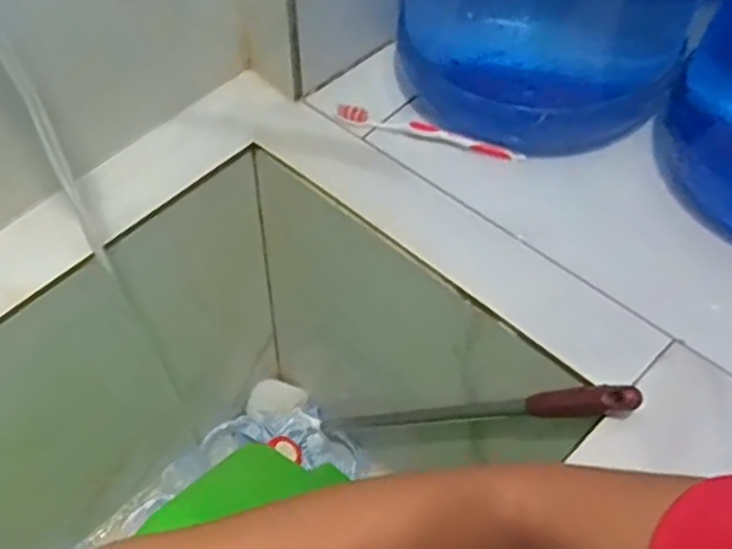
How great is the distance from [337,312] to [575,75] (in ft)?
1.092

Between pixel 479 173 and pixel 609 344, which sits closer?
pixel 609 344

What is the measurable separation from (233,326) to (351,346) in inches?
6.14

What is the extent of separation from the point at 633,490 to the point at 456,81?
44.6 cm

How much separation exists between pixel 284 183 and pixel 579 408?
341mm

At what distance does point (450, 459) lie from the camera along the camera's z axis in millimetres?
775

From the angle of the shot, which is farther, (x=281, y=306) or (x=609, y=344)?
(x=281, y=306)

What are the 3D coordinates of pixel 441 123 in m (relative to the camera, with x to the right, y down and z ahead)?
(0.067, -0.139, 0.718)

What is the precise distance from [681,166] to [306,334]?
17.89 inches

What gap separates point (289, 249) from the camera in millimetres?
804

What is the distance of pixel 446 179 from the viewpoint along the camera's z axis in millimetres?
689

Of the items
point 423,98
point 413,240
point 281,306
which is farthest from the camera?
point 281,306

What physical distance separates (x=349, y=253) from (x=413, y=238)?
93 millimetres

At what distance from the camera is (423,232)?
0.643 meters

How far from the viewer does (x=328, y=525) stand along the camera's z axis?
0.318 m

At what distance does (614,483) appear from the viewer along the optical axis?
31.1 centimetres

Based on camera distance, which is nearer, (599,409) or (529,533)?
(529,533)

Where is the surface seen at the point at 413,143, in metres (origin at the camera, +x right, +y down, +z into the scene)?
(0.040, -0.118, 0.695)

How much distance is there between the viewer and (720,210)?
2.083ft

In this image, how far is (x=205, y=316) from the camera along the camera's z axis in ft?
2.735

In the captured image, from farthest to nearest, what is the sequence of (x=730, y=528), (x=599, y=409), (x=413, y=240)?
(x=413, y=240)
(x=599, y=409)
(x=730, y=528)

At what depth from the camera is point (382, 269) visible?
682mm

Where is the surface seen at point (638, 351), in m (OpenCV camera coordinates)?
(0.208, 0.063, 0.591)
